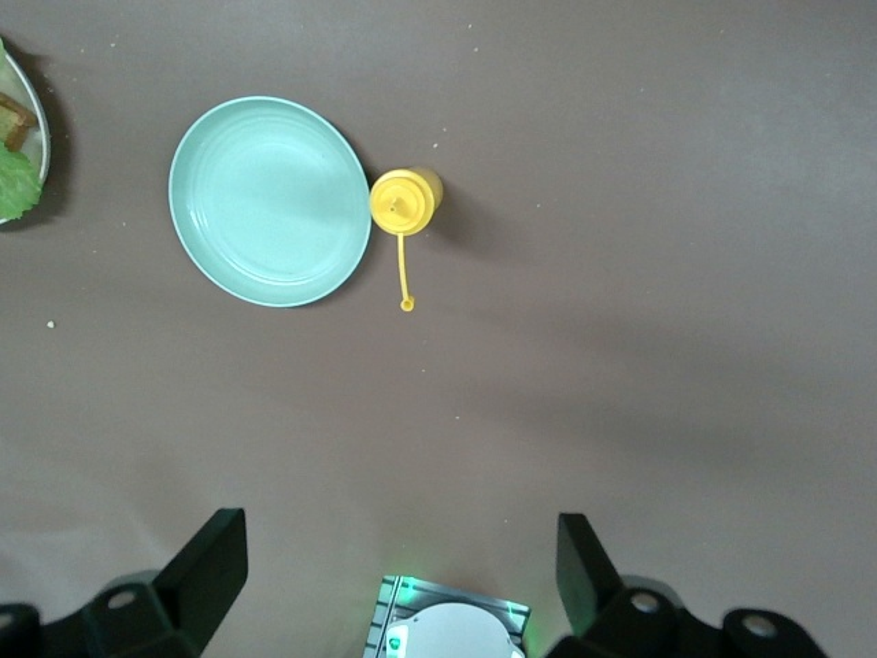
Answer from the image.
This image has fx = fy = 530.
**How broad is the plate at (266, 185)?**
199 millimetres

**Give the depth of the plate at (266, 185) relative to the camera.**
523 millimetres

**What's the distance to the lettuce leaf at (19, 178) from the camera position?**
505 millimetres

